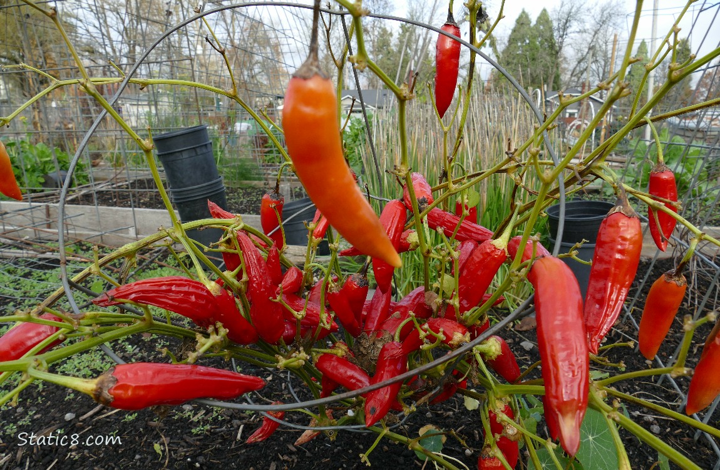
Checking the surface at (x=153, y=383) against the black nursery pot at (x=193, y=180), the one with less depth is the surface at (x=153, y=383).
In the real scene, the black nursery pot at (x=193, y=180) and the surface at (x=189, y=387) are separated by 115.6 centimetres, point to point.
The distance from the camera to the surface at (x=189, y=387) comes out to 44.5 centimetres.
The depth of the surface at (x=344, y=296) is 53.3 centimetres.
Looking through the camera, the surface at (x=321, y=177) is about 35.5 centimetres away.
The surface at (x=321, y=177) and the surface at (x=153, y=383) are 22.1 centimetres apart.
